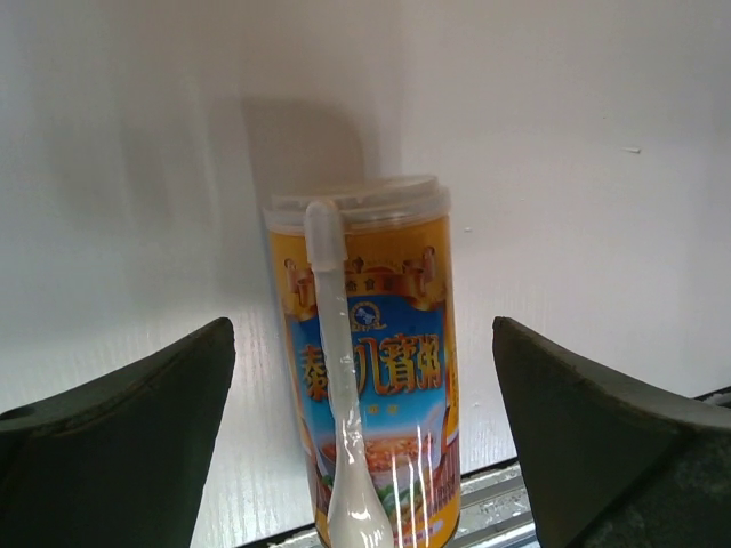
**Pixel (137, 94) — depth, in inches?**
approx. 6.2 in

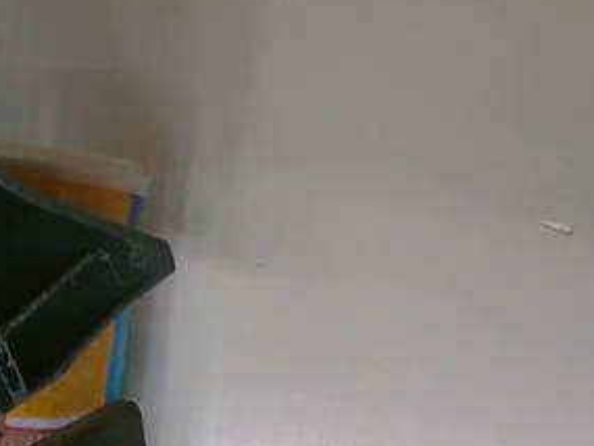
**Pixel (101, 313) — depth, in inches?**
approx. 11.0 in

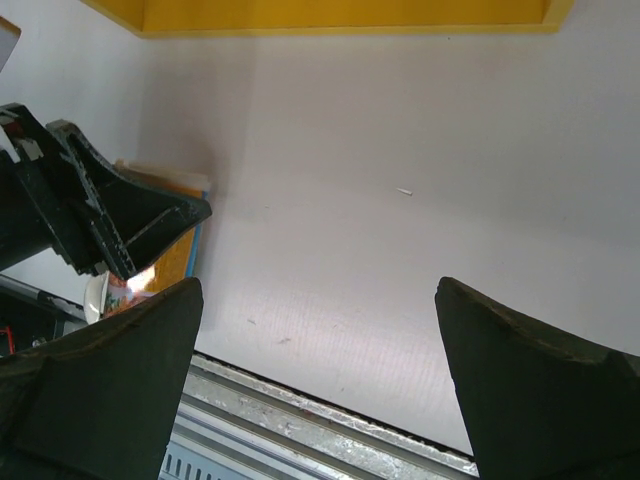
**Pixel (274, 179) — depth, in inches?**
approx. 12.8 in

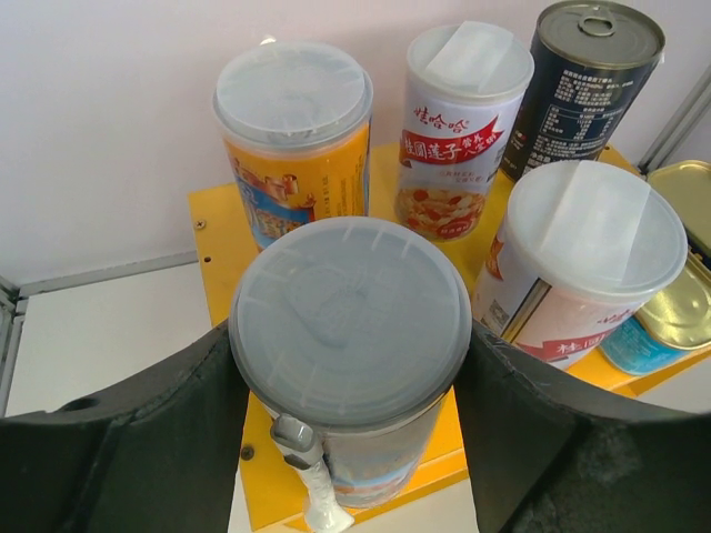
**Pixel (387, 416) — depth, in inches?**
approx. 3.9 in

